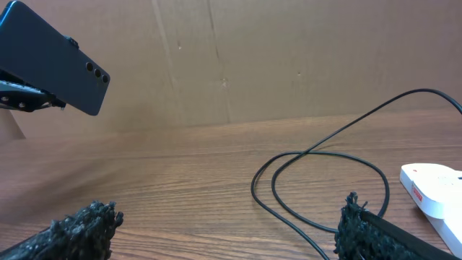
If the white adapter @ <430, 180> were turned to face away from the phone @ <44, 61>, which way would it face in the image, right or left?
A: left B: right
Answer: B
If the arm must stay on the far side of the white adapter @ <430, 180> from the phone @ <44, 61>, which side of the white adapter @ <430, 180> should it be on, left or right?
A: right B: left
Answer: A
